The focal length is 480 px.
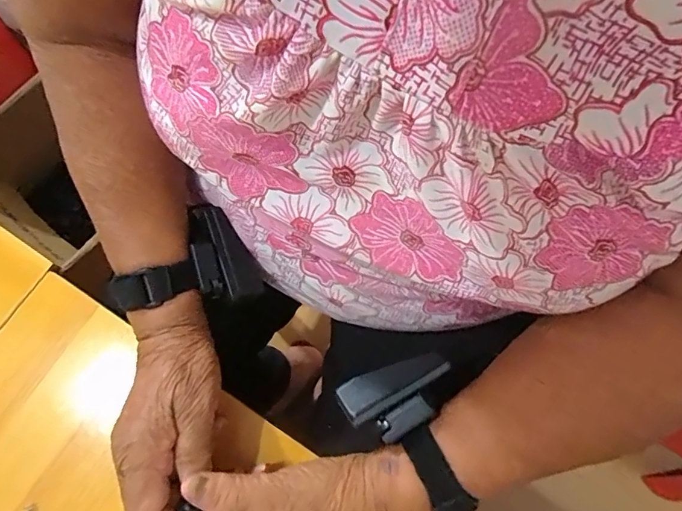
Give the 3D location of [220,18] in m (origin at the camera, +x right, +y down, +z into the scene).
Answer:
(-0.047, -0.093, 0.184)

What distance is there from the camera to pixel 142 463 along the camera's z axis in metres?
0.272

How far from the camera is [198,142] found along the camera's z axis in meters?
0.228

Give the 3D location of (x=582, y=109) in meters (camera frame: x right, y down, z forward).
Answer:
(0.074, -0.045, 0.154)

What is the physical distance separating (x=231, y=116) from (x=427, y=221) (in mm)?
101

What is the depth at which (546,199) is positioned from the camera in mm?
185

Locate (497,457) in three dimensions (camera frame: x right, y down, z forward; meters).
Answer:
(0.085, 0.110, 0.266)

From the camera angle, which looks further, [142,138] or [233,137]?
[142,138]

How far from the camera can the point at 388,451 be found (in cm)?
28.8

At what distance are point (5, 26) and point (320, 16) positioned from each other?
907mm

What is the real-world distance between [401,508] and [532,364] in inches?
4.33

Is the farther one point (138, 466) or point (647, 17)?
point (138, 466)

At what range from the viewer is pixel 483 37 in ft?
0.487

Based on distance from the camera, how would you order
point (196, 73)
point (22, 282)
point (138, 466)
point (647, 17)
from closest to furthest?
point (647, 17)
point (196, 73)
point (138, 466)
point (22, 282)

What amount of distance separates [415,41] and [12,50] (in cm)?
94.3

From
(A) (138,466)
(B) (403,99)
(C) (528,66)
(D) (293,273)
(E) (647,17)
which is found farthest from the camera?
(D) (293,273)

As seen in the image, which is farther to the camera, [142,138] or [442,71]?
[142,138]

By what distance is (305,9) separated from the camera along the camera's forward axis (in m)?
0.162

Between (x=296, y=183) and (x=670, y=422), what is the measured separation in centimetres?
22.5

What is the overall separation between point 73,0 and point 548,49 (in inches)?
9.07

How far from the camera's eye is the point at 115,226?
30.1 centimetres

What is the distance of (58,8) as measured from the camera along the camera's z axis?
243mm

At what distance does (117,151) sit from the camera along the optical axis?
11.30 inches
